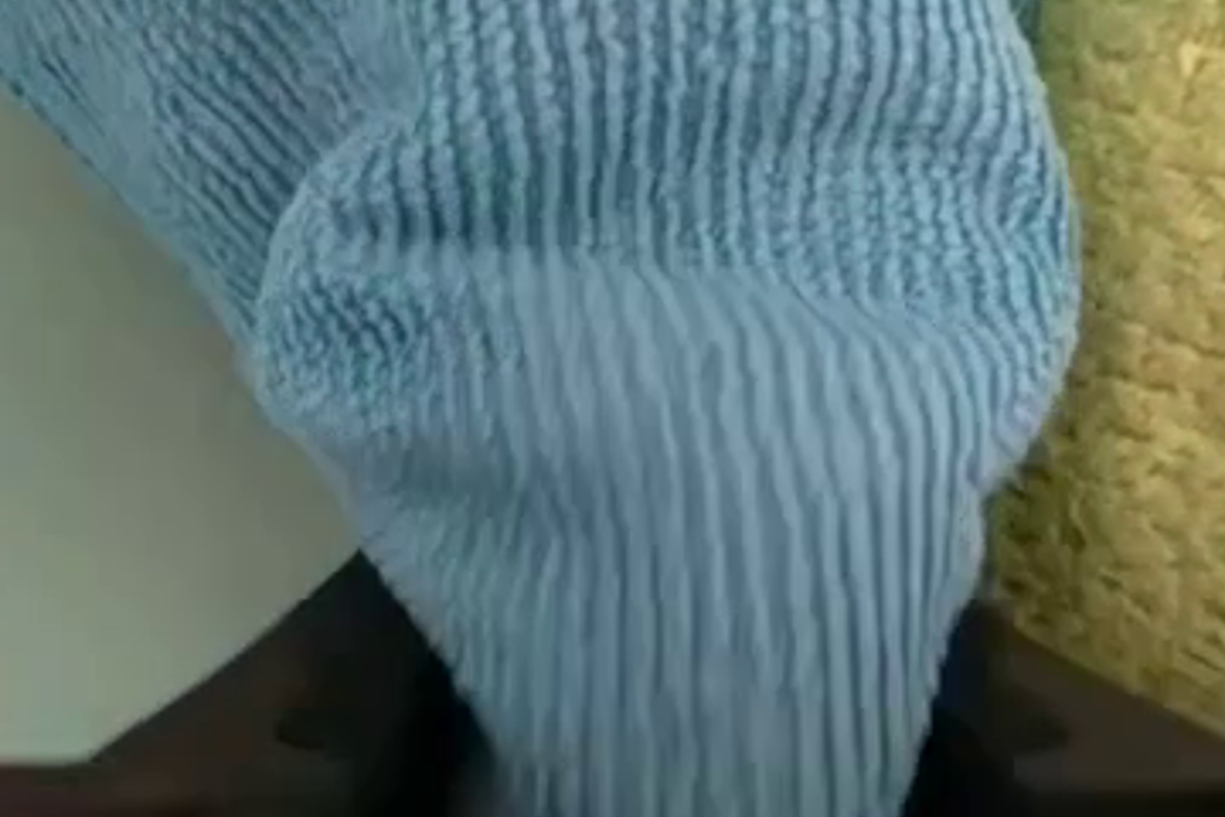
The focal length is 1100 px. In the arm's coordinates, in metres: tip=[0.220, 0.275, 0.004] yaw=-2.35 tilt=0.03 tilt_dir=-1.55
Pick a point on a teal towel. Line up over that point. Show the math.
Teal towel: at (627, 239)
Spot straight below the gripper: (634, 530)
Error right in the picture ≈ -0.005 m
Error up in the picture ≈ 0.035 m
Picture right, in the arm's axes = (cos(yaw), sin(yaw)) = (cos(-2.35), sin(-2.35)) = (-0.703, -0.711)
Picture up, in the arm's axes = (-sin(yaw), cos(yaw)) = (0.711, -0.703)
Move = error right · picture right + error up · picture up = -0.005 · (-0.703, -0.711) + 0.035 · (0.711, -0.703) = (0.028, -0.021) m
Target = tip + move = (0.220, 0.275) + (0.028, -0.021) = (0.248, 0.254) m
Length of the move = √(0.028² + (-0.021)²) = 0.035 m
Lined up before moving (within 0.02 m)? 0.035 ≥ 0.02, so no
